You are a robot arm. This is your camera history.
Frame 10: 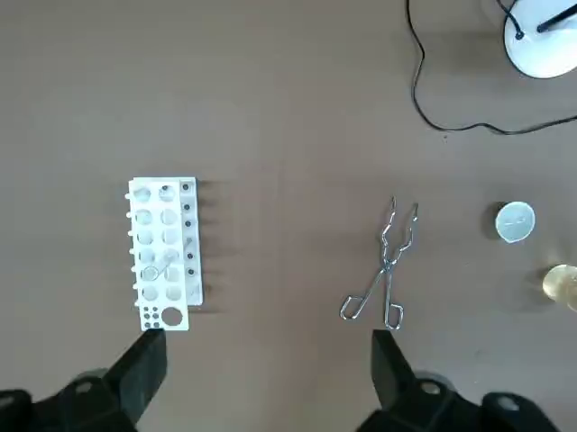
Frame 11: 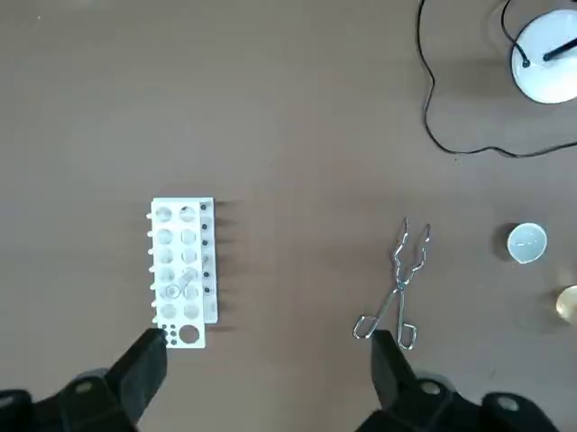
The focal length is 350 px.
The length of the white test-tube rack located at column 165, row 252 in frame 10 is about 223 mm.
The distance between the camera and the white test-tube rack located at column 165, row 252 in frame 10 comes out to 492 mm.
